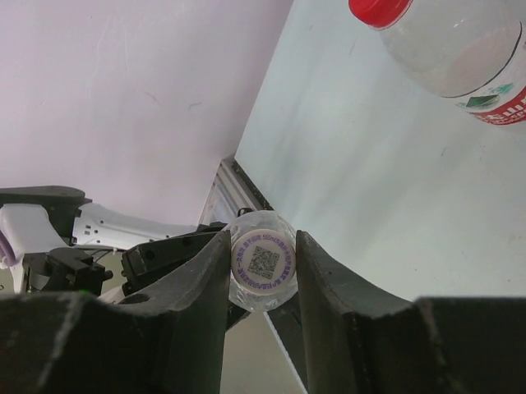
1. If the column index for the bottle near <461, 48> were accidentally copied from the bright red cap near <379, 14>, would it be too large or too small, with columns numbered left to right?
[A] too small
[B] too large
[A] too small
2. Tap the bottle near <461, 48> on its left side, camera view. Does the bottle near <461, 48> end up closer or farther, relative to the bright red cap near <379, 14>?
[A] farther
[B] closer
[A] farther
